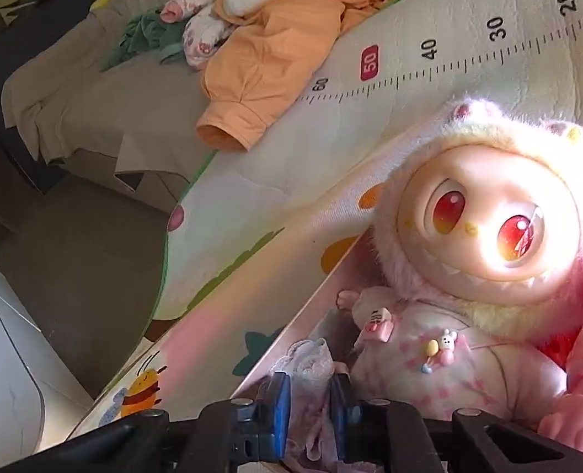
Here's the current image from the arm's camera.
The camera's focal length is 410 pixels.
The spot at pixel (221,97) has a depth from the camera of 58.2 centimeters.
From the viewpoint of this photo, the spot at pixel (212,117) is 57.1 centimeters away.
Along the camera's viewing axis, the spot at pixel (14,63) is 157.8 centimeters out.
The spot at pixel (555,32) sits 31.3 centimeters from the camera.
